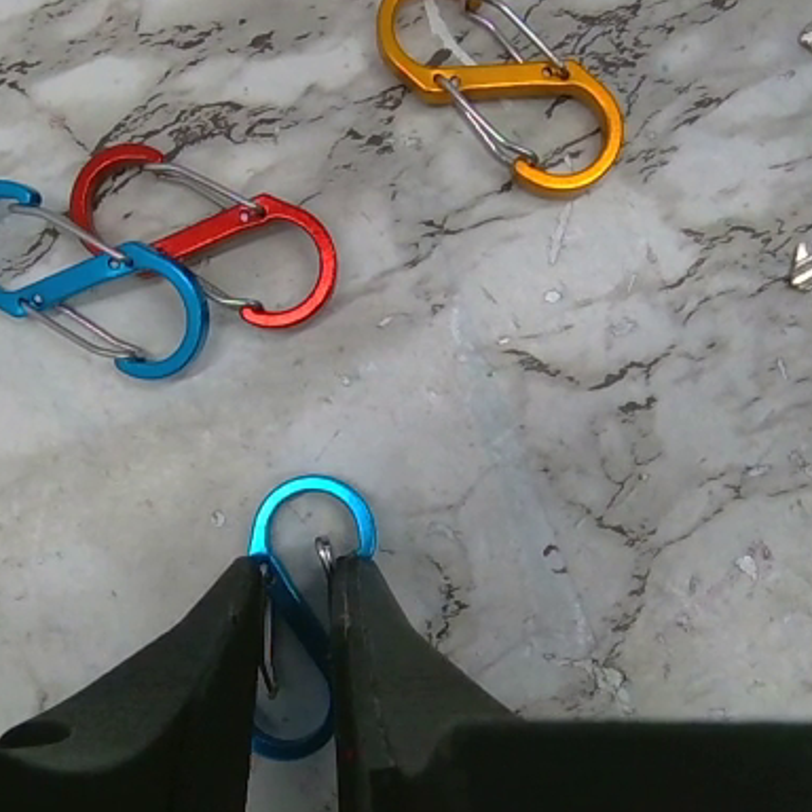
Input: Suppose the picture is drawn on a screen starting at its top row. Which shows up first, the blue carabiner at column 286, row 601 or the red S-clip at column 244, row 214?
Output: the red S-clip
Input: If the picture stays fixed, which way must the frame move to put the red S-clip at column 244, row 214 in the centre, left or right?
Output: left
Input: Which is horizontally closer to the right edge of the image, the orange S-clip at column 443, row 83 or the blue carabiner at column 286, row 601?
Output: the orange S-clip
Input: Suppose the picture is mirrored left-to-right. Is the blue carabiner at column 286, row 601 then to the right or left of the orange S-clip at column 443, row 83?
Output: right
